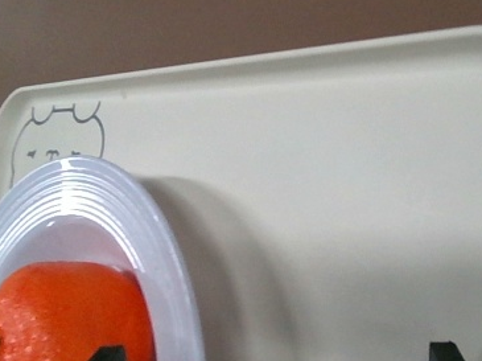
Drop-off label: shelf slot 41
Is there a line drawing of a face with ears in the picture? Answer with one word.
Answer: Yes
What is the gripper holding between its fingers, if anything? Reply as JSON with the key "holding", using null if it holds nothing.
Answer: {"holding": null}
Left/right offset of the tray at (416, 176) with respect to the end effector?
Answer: right 4.7 cm
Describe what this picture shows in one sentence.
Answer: A rounded orange-red object sits in a pale bowl at the lower left, on a cream-coloured tray against a brown surface.
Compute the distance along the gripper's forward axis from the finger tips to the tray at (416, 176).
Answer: about 1.9 cm
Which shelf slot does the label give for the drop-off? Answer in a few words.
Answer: Shelf slot 41
